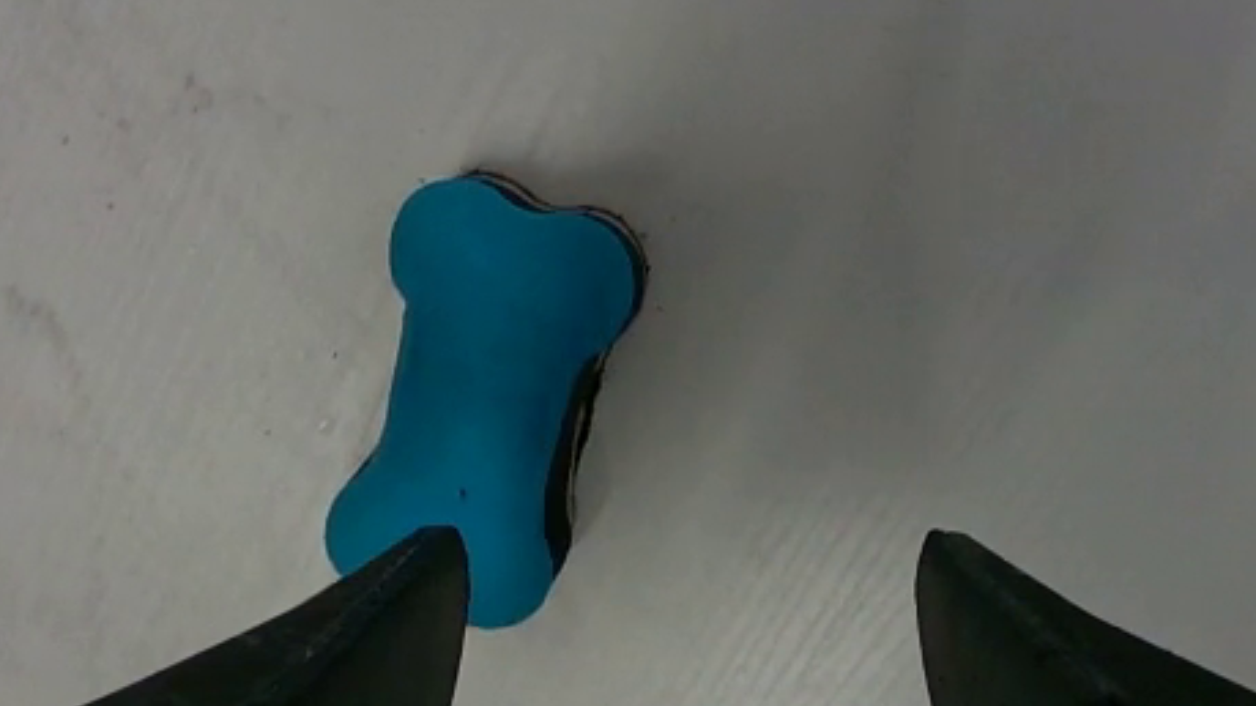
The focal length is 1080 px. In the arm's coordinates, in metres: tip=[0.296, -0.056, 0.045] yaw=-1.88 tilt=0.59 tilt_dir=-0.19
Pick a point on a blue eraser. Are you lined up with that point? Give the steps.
Blue eraser: pixel (482, 395)
Spot straight below the gripper: (692, 444)
Offset right in the image ≈ -0.032 m
Offset up in the image ≈ 0.014 m
Image right, in the arm's axes = (cos(yaw), sin(yaw)) = (cos(-1.88), sin(-1.88)) = (-0.304, -0.953)
Image up, in the arm's axes = (-sin(yaw), cos(yaw)) = (0.953, -0.304)
Move = offset right × image right + offset up × image up = -0.032 × (-0.304, -0.953) + 0.014 × (0.953, -0.304) = (0.023, 0.026) m
Target = tip + move = (0.296, -0.056) + (0.023, 0.026) = (0.319, -0.030) m
Distance to move = √(0.023² + 0.026²) = 0.035 m
Lined up (within 0.02 m)? 0.035 ≥ 0.02, so no
